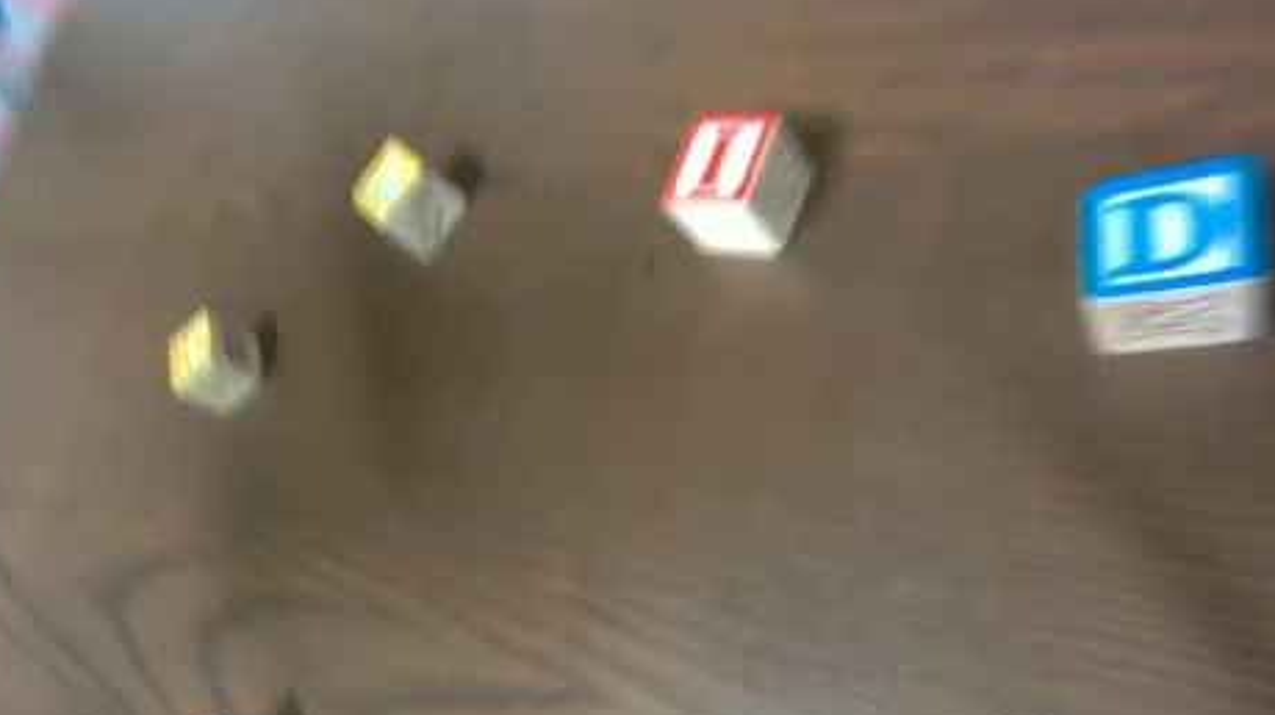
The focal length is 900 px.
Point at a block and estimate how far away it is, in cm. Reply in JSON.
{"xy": [1173, 223], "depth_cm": 18.6}
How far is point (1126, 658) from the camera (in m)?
0.194
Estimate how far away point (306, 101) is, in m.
0.491
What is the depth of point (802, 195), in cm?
27.7
